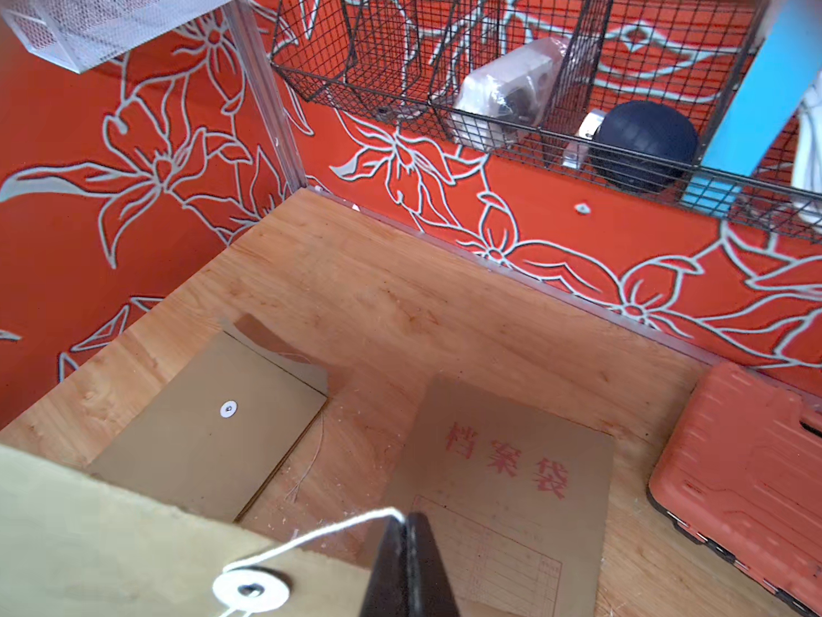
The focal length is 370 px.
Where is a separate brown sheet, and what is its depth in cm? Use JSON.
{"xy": [504, 472], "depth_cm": 45.8}
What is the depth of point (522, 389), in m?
0.519
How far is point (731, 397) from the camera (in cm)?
42.4
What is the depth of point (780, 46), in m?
0.213
